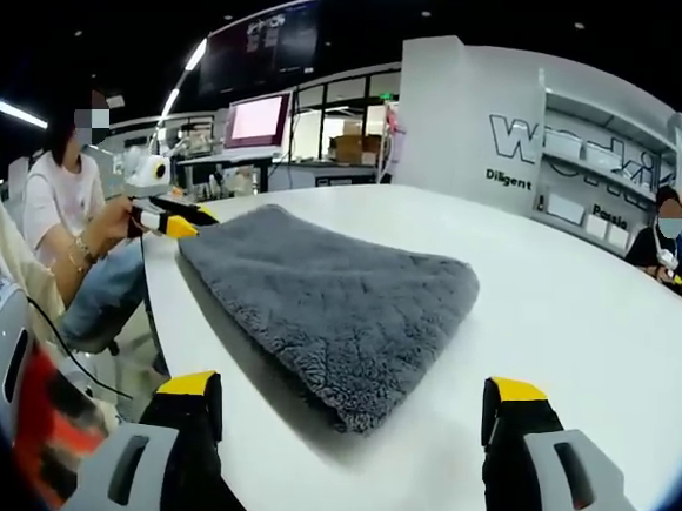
(1) quick q: the surface at (501, 201) under 4.8m from the cam? True or false?
Solution: true
(2) Which is at less depth: the surface at (436, 86) or the surface at (369, 354)?
Solution: the surface at (369, 354)
(3) What's the range from the camera to the surface at (452, 309)?
Solution: approximately 0.15m
(4) Which has more distance from the camera: the surface at (535, 331) or the surface at (388, 140)?
Solution: the surface at (388, 140)
